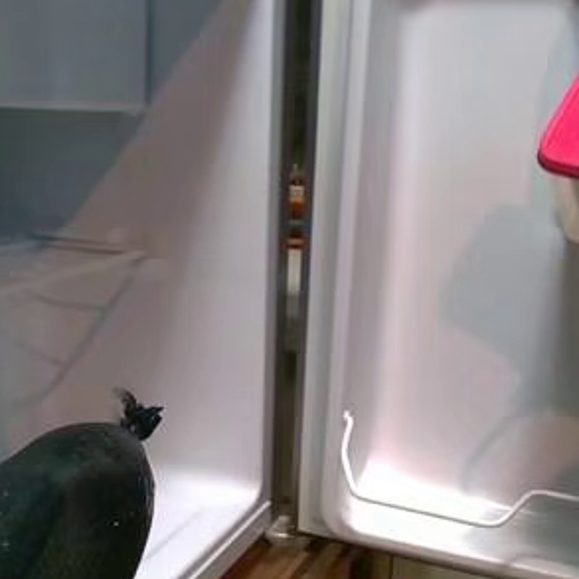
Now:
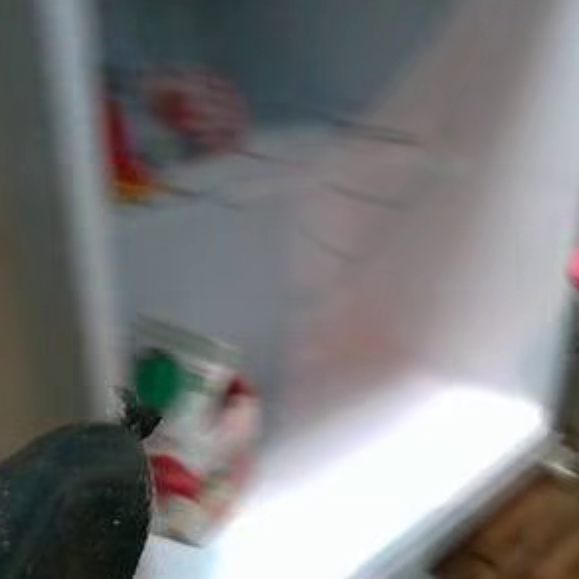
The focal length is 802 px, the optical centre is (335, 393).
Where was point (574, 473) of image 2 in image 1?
[289, 535]
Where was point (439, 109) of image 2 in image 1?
[132, 222]
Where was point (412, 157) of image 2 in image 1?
[111, 265]
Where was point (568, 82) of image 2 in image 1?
[240, 197]
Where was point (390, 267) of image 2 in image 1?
[101, 368]
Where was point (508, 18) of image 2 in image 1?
[184, 144]
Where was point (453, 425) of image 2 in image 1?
[176, 509]
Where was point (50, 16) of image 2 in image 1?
out of view
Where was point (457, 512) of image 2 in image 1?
out of view
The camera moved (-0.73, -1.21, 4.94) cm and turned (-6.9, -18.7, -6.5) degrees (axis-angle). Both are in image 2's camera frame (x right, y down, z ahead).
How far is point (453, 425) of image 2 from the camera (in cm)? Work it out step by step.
Same point in image 1: (176, 509)
Lens distortion: small
With the camera's turn undone = (176, 509) rotated by (6.9, 18.7, 6.5) degrees = (434, 407)
Disparity in x = 434 - 453 = -19 px
Pixels from centre = 434 - 335 = 99 px
Depth = (focal length * move right - pixels from centre * move ahead) / disparity = (802 * (-0.73) - 99 * 4.94) / (-19) = (-585.46 - 489.06) / (-19) = -1074.52 / (-19) = 56.6 cm
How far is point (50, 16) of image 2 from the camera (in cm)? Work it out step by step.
Same point in image 1: out of view, so can't triangulate
Depth by eye: about 20.6 cm
